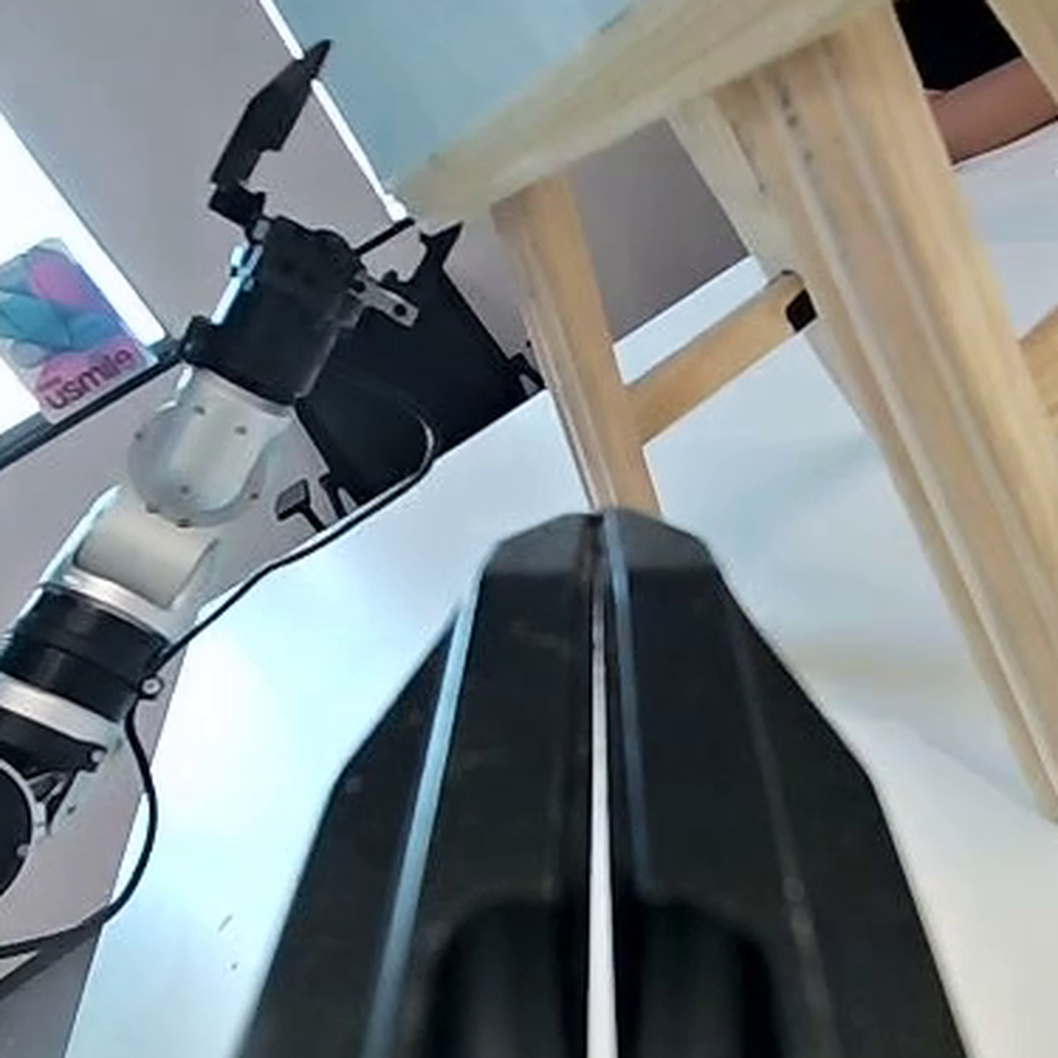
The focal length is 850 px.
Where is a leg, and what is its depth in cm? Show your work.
Location: (540, 221)
Edges: (542, 363), (610, 343)
Size in the image = √((610 - 542)² + (363 - 343)²) = 71 px
Actual size ≈ 2.4 cm
Depth = focal length × actual size / size in the image = 850 × 2.4 / 71 = 28.7 cm
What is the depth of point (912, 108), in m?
0.158
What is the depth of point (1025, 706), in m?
0.209
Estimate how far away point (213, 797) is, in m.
0.486
